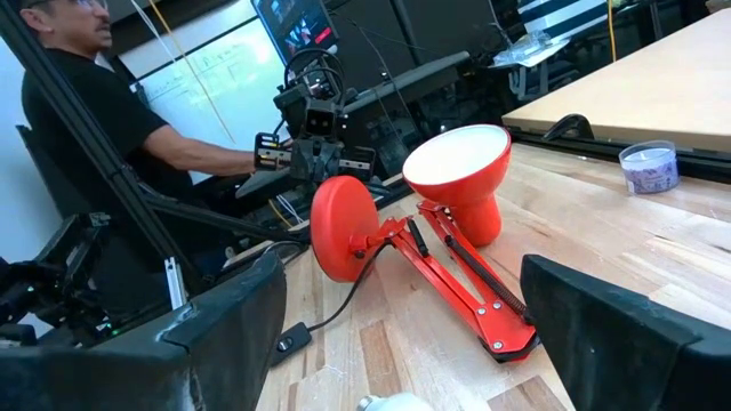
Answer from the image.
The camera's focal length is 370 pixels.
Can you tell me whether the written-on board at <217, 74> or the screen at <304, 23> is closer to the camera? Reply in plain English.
The written-on board at <217, 74> and the screen at <304, 23> differ in depth, and the closer of them is the screen.
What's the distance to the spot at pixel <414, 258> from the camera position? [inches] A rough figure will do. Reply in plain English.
The camera is separated from the spot at pixel <414, 258> by 16 inches.
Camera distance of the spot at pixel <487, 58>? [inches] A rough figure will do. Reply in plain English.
The spot at pixel <487, 58> lies at roughly 103 inches from the camera.
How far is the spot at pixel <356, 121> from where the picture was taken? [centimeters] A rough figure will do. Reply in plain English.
The camera is separated from the spot at pixel <356, 121> by 105 centimeters.
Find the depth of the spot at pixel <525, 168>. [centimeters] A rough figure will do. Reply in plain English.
The depth of the spot at pixel <525, 168> is 62 centimeters.
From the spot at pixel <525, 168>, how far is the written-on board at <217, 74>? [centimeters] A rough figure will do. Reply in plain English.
The real-world distance between the spot at pixel <525, 168> and the written-on board at <217, 74> is approximately 304 centimeters.
